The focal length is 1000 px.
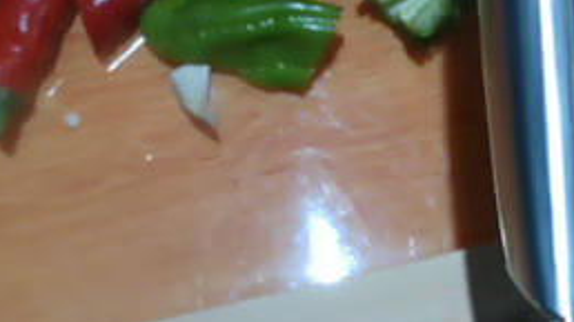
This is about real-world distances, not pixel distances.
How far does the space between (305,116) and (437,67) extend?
28 millimetres

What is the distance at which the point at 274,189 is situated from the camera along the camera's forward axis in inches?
7.84

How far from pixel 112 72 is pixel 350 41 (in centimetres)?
4.8

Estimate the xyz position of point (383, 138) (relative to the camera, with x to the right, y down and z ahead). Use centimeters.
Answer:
(1.9, -0.4, 20.1)

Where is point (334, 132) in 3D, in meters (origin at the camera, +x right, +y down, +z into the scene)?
(0.010, -0.006, 0.202)

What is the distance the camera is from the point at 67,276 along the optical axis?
0.197 metres

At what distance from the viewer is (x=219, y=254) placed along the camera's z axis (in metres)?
0.196

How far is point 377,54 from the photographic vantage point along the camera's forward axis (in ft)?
0.673

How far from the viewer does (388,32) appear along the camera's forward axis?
0.677 ft

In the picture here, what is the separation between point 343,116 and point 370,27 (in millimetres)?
20

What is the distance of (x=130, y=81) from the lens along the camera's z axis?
8.09 inches

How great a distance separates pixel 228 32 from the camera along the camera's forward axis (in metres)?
0.200

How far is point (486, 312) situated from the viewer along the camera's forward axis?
0.188 m

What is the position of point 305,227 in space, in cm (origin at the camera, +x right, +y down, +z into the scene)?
(0.4, 1.3, 19.7)

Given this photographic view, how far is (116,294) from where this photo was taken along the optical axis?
195mm
